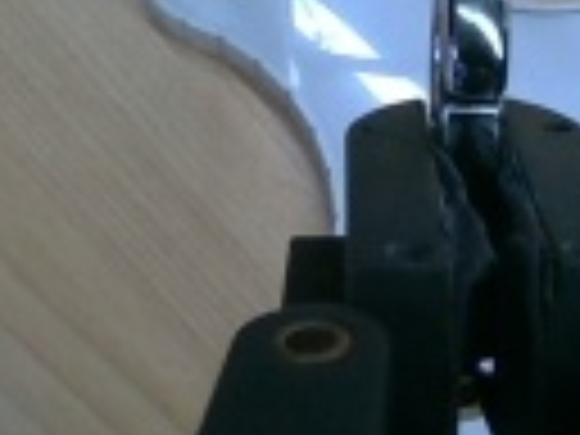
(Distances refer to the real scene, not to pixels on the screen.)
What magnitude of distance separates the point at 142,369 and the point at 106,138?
5.6cm

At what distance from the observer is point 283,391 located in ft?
0.223

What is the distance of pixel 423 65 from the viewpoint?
23.1 centimetres

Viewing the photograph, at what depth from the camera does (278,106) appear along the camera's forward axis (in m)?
0.244

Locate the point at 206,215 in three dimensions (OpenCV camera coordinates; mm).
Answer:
(-19, -1, 241)

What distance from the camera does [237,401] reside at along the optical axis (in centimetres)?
6.8

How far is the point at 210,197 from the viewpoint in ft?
0.792

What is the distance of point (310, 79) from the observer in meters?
0.230

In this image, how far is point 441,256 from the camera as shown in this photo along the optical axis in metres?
0.080

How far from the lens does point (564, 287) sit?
7.7cm

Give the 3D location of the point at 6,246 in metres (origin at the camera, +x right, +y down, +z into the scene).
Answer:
(-0.066, 0.006, 0.242)

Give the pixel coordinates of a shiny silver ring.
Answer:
(468, 33)

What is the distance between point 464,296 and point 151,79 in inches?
6.63
